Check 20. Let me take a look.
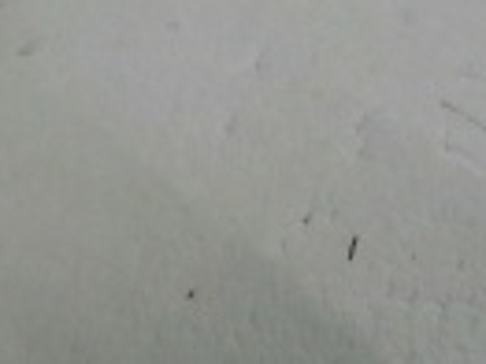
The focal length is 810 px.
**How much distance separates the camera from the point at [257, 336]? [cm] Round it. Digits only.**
15

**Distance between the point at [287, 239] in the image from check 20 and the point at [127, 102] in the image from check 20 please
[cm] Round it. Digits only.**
5

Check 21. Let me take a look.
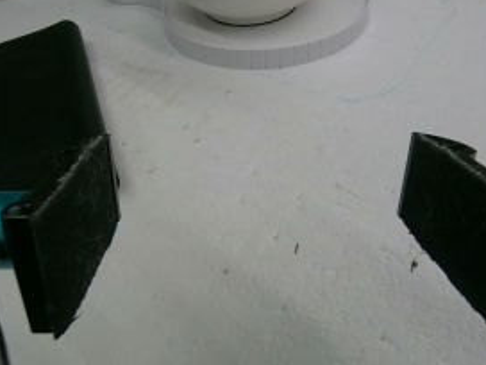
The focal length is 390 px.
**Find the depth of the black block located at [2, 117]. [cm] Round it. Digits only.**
23

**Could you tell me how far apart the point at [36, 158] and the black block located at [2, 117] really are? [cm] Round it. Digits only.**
5

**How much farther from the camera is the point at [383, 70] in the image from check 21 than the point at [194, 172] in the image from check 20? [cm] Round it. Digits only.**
9

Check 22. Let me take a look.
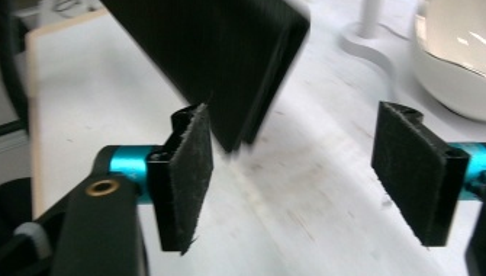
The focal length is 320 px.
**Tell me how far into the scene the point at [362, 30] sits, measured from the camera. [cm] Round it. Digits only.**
35

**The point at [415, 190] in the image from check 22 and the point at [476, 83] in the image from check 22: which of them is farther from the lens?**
point at [476, 83] in the image from check 22

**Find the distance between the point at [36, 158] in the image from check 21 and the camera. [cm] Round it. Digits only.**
20

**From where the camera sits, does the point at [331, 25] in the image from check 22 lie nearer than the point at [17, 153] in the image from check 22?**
Yes

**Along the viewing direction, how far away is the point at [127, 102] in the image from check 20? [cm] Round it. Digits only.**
18

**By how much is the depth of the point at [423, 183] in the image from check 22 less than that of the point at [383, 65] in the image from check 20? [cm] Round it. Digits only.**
11

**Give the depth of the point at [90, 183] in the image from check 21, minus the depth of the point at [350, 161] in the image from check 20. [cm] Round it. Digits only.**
-8

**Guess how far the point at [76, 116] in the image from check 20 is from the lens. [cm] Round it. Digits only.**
18

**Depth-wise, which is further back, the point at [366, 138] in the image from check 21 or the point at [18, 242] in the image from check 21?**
point at [366, 138] in the image from check 21

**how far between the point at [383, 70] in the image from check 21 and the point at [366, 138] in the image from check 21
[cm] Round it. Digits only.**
7

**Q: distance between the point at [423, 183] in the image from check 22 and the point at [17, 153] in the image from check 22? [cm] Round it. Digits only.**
172

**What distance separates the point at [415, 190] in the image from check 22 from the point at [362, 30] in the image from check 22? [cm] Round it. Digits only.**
31

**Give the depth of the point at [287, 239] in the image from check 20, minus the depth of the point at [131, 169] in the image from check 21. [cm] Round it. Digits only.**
-5

